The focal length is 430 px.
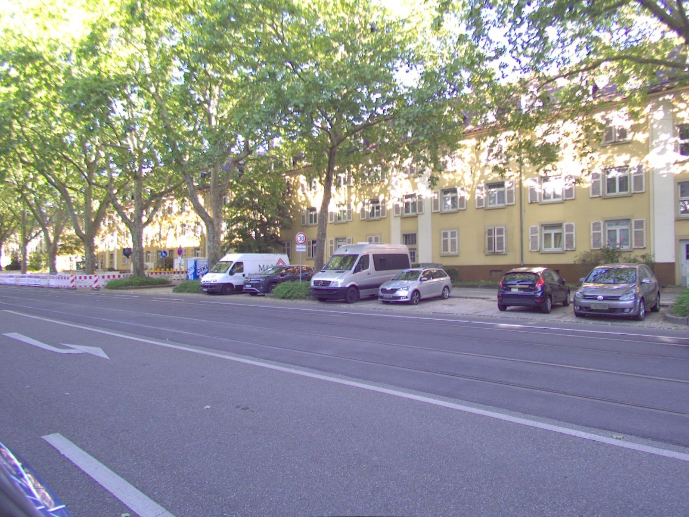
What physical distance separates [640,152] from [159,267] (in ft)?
156

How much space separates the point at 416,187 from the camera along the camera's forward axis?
31.7m

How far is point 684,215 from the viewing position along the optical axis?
69.6 feet

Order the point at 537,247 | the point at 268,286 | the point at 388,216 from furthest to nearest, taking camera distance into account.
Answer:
the point at 388,216, the point at 537,247, the point at 268,286

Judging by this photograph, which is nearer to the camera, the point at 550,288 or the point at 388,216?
the point at 550,288

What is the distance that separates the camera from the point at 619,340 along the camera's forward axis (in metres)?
8.00

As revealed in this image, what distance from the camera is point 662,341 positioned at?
7721 millimetres

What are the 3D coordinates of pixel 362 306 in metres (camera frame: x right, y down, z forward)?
(0.75, 1.91, 17.63)

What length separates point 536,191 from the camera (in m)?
26.0

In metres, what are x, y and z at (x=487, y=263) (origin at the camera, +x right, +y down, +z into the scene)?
(9.49, 0.29, 28.08)

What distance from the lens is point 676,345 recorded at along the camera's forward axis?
287 inches

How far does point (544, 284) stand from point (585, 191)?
13.8 m

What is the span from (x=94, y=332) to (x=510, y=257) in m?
23.6

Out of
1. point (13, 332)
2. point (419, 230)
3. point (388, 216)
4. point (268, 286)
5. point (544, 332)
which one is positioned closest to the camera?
point (544, 332)

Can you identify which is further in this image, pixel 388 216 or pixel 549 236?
pixel 388 216

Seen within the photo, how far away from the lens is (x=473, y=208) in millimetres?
28774

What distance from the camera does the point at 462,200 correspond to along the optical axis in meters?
29.3

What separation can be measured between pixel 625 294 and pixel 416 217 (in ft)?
67.7

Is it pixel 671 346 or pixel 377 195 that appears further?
pixel 377 195

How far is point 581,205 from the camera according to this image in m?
24.4

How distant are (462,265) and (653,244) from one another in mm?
11005

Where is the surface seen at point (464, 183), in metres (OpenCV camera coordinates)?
(8.29, -5.04, 29.22)

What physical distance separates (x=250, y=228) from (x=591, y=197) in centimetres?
2586
